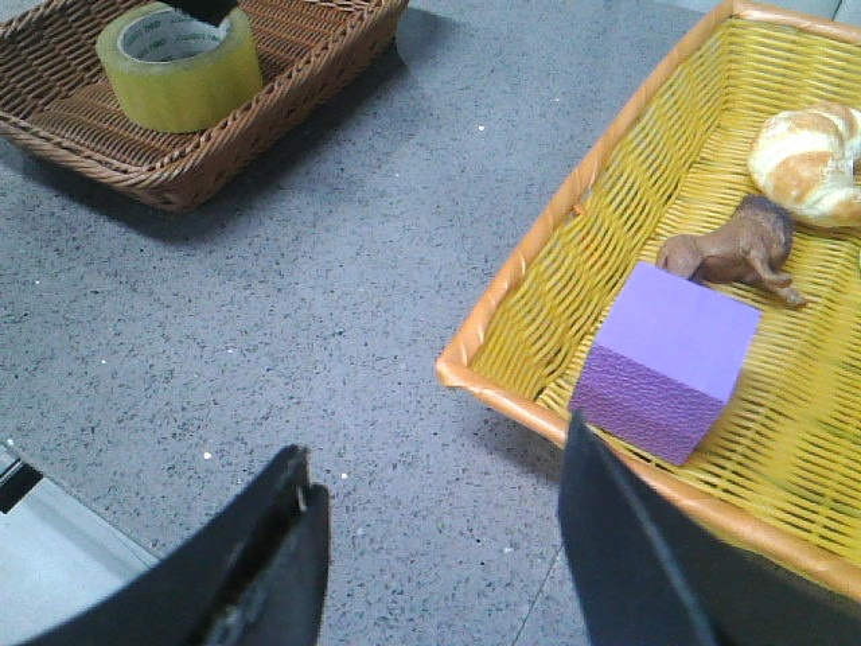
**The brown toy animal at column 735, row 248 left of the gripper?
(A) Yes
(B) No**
(B)

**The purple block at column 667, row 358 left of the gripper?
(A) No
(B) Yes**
(A)

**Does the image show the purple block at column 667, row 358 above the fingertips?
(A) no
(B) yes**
(B)

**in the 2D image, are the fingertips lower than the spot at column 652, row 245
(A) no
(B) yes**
(B)

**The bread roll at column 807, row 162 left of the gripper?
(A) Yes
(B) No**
(B)

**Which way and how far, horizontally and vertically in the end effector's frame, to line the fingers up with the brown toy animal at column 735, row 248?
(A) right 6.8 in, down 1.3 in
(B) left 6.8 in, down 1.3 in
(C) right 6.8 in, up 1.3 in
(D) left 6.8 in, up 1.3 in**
(A)

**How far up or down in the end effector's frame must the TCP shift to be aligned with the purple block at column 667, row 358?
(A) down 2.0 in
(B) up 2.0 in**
(A)

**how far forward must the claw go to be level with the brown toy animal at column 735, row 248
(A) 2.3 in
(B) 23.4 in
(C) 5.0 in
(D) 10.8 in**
(D)

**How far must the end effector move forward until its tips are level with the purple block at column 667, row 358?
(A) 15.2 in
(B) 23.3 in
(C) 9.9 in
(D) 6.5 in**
(D)

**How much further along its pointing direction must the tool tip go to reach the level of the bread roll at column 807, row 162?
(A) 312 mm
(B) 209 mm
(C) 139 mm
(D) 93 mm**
(A)

